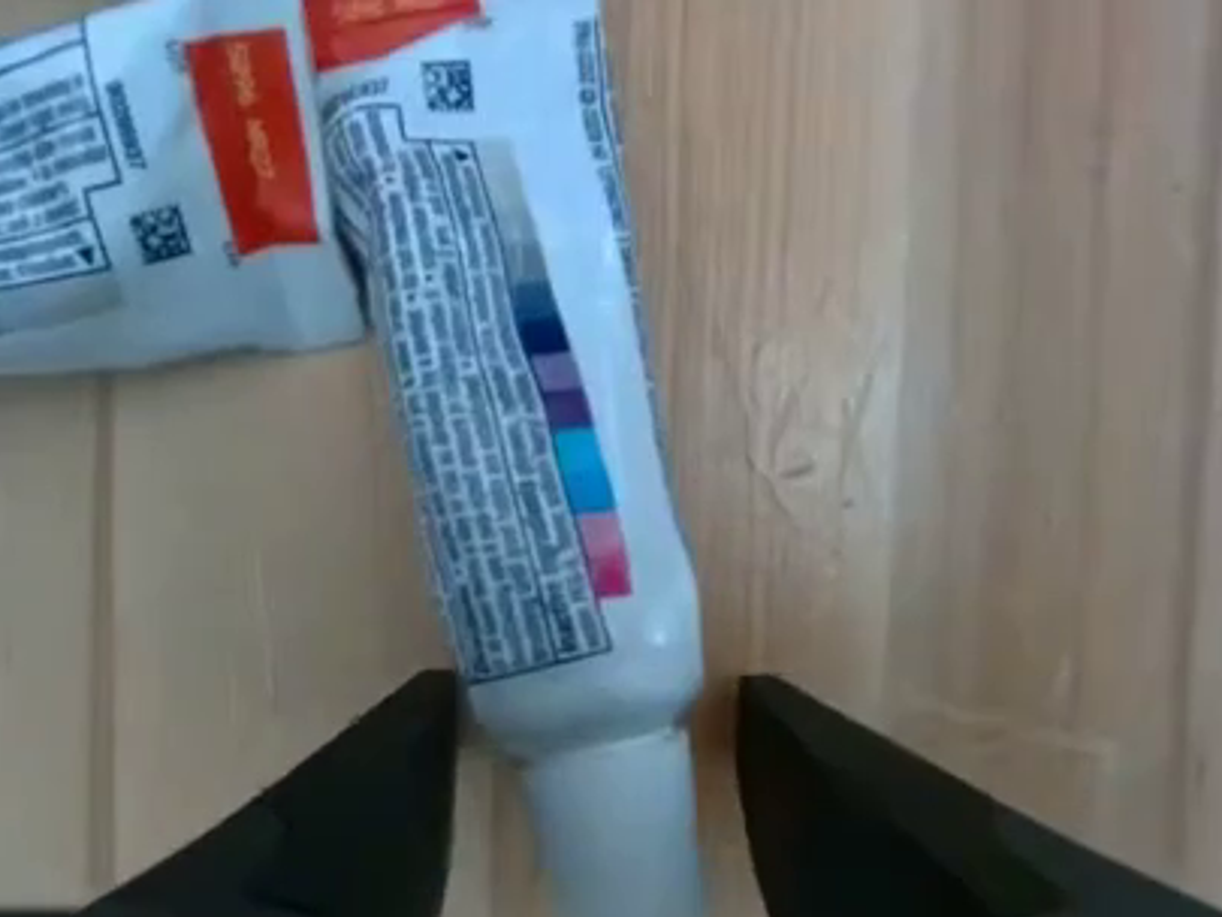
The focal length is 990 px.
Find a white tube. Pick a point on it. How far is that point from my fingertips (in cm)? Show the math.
Where the fingertips would meet: pixel (599, 716), depth ≈ 10.9 cm
White tube: pixel (466, 101), depth ≈ 9.3 cm
Ahead = object depth - fingertip depth = 9.3 - 10.9 = -1.6 cm
Right of the fingertips ≈ -1.4 cm
Down from the fingertips ≈ -6.1 cm
Total distance = sqrt(ahead^2 + right^2 + down^2) = sqrt((-1.6)^2 + (-1.4)^2 + (-6.1)^2) = 6.5 cm
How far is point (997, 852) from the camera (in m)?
0.066
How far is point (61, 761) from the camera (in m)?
0.112
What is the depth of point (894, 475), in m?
0.107
